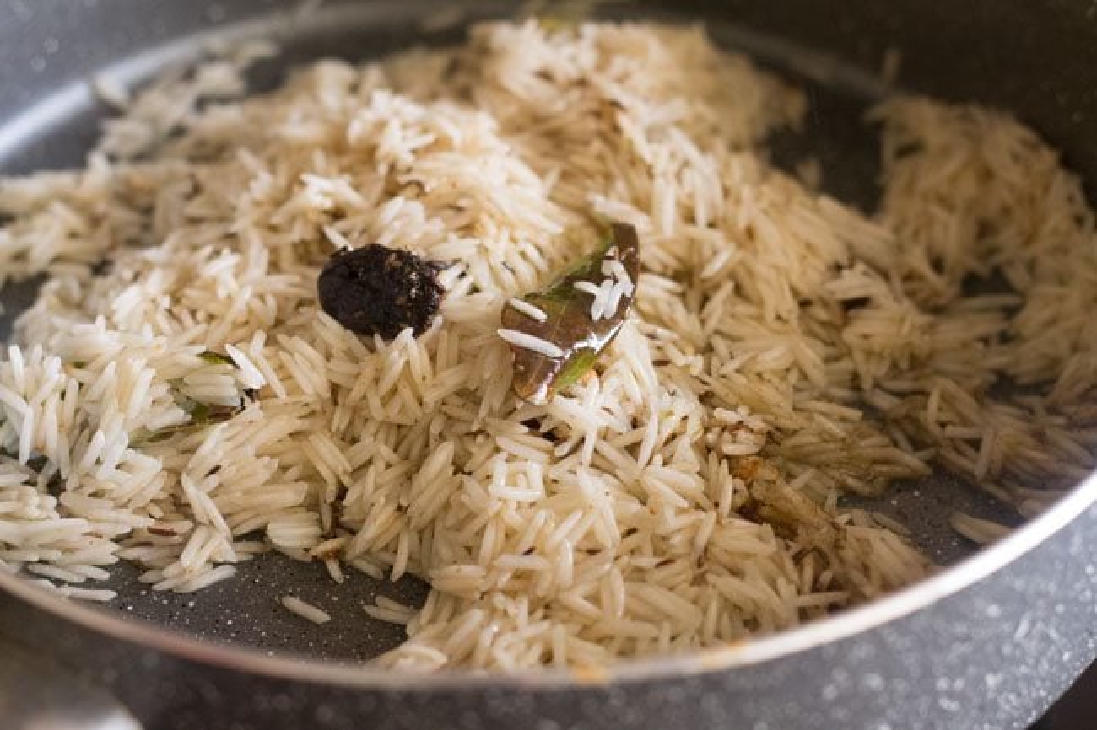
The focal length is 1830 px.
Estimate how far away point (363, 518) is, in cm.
24.8
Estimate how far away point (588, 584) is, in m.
0.233
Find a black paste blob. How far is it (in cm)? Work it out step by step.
Pixel: (380, 290)
Edge pixels: (318, 284), (441, 297)
Size in the image = √((441 − 318)² + (297 − 284)²) = 124 px
Real size ≈ 1.7 cm
Depth = focal length × real size ÷ size in the image = 1830 × 1.7 ÷ 124 = 25.1 cm
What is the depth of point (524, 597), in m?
0.233
